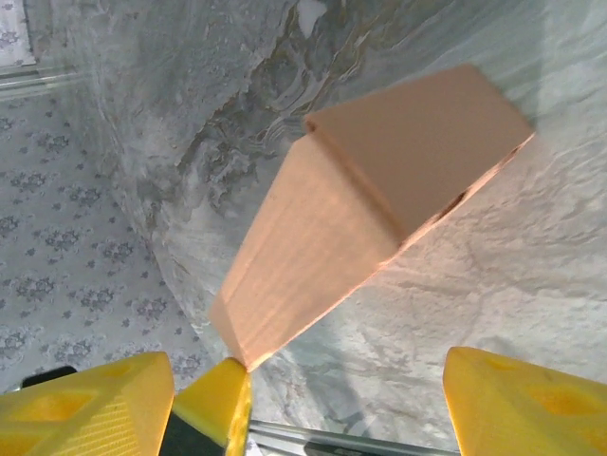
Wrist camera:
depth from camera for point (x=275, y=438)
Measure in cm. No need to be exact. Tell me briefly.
The range from the camera to point (x=275, y=438) is 55 centimetres.
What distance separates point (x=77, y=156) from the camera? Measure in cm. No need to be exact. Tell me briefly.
Looking through the camera, point (x=77, y=156) is about 67 centimetres away.
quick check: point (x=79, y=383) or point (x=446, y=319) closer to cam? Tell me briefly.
Between point (x=446, y=319) and point (x=79, y=383), the nearer to the camera turns out to be point (x=79, y=383).
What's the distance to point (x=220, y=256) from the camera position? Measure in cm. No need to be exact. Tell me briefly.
The camera sees point (x=220, y=256) at a depth of 42 centimetres.
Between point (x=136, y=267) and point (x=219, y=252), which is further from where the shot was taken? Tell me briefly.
In this photo, of point (x=219, y=252) and point (x=136, y=267), the more distant one is point (x=136, y=267).
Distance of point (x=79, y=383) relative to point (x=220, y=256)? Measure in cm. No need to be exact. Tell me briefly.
distance from point (x=220, y=256) to point (x=79, y=383) is roughly 35 centimetres
